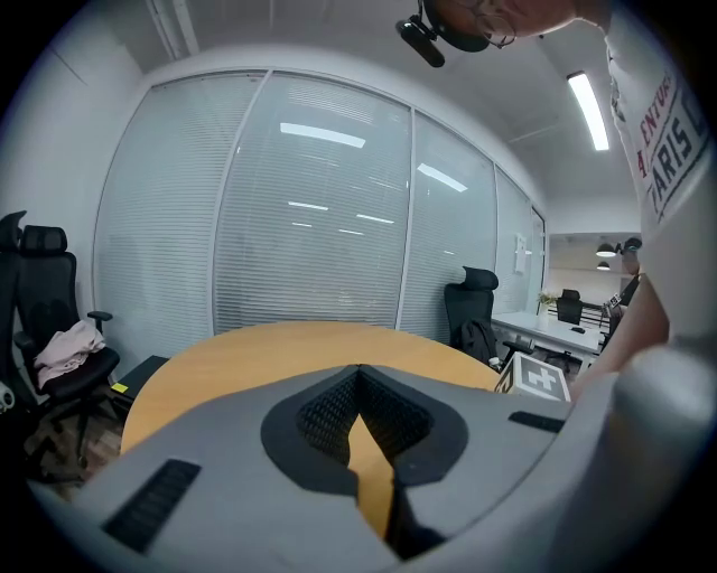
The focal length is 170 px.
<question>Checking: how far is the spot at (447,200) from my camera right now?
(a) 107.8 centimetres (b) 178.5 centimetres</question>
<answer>a</answer>
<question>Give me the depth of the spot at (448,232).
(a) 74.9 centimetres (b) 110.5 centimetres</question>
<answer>b</answer>
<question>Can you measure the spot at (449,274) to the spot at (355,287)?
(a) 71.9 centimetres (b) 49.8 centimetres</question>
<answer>a</answer>
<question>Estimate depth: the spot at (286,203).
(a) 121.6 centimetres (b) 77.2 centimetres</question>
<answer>b</answer>
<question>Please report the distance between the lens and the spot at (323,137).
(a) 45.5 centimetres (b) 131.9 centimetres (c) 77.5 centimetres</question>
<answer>c</answer>
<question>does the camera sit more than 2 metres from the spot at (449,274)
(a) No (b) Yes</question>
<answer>a</answer>
